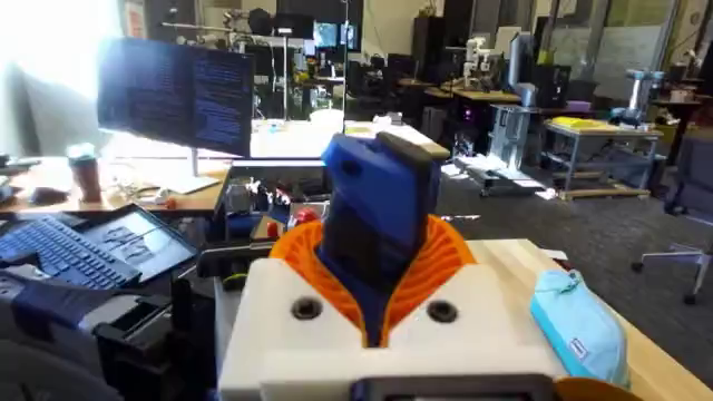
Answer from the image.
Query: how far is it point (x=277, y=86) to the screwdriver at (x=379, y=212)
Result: About 202.9 in
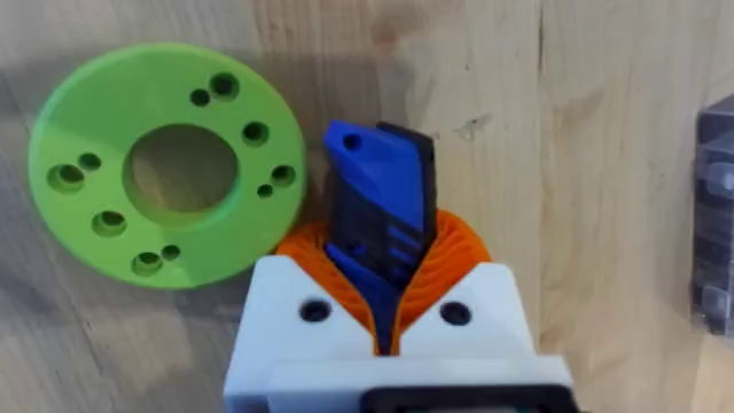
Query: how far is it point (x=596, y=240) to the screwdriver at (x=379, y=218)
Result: About 7.1 in
